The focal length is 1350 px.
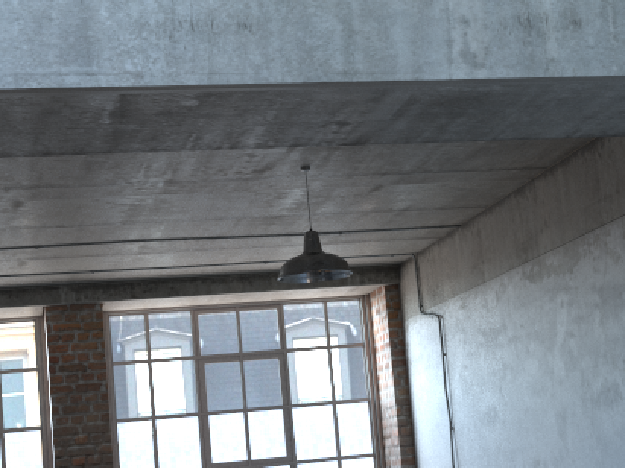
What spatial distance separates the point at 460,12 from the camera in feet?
18.7

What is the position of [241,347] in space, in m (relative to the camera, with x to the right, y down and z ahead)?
(-0.76, 1.21, 14.45)

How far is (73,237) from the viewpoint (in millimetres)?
10991

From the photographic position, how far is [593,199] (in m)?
9.11

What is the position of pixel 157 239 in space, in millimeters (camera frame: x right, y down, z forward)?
(-1289, 47, 11380)

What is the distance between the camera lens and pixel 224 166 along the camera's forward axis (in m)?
8.95

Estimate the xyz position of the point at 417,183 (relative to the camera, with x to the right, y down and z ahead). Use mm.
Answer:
(783, -378, 10017)

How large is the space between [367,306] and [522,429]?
4.24m

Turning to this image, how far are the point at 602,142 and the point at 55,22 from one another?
463cm

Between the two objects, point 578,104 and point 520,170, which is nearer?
point 578,104

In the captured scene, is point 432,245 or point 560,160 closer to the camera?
point 560,160

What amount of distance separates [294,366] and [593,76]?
9144mm

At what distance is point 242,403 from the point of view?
1437cm

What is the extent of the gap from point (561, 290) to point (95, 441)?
18.1 ft

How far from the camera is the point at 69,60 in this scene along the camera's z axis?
5.33 metres

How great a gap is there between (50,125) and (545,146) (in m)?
4.30

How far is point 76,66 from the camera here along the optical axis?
5.33m

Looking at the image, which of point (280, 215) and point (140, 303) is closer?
point (280, 215)

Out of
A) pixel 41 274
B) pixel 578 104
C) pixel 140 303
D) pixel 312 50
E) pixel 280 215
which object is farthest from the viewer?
pixel 140 303

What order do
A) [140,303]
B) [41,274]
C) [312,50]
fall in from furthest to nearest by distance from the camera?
[140,303], [41,274], [312,50]

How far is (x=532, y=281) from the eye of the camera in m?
10.3

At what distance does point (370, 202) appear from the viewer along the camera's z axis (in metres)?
10.6

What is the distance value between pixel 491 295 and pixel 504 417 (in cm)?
102
